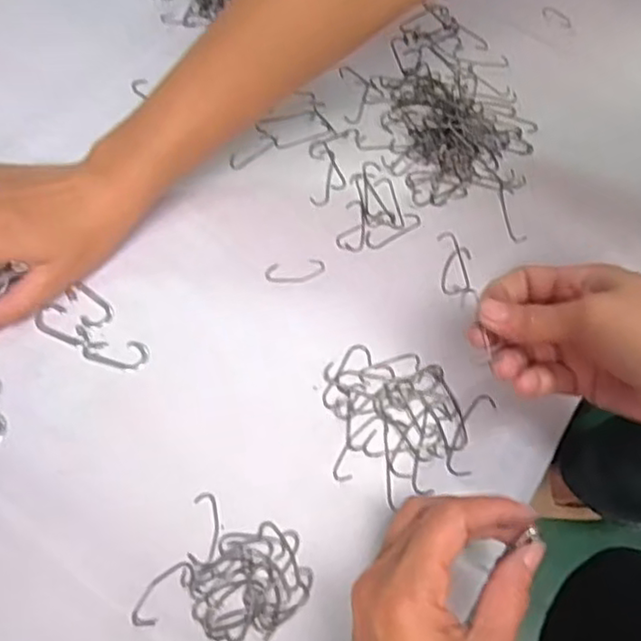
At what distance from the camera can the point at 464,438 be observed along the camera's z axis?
1.191 ft

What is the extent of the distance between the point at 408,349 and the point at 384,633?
0.174m

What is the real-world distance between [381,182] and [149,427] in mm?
222

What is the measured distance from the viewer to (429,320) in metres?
0.397

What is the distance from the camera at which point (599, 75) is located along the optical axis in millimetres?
505

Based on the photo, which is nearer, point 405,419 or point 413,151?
point 405,419

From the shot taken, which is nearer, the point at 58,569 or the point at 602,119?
the point at 58,569

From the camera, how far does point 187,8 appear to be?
0.502 m

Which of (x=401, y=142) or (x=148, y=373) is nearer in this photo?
(x=148, y=373)

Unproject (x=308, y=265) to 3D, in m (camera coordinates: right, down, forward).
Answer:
(-0.008, -0.035, 0.412)

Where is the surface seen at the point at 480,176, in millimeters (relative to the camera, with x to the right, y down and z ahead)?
(110, -99, 449)

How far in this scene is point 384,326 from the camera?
1.298 ft

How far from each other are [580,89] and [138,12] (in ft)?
1.133

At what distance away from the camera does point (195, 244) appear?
0.416 m

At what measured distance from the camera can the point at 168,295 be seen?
1.307 feet

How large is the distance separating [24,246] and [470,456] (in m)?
0.269

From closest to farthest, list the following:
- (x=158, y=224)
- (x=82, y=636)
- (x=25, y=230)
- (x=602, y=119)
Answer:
(x=82, y=636), (x=25, y=230), (x=158, y=224), (x=602, y=119)

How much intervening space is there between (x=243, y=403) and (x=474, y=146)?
0.798ft

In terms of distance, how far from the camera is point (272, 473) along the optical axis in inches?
13.82

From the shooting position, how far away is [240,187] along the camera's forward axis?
0.435m

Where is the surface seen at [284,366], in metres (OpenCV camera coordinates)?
(-0.021, 0.027, 0.380)

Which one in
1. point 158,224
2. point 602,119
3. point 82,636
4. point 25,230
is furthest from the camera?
point 602,119

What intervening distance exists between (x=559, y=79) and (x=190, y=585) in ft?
1.448
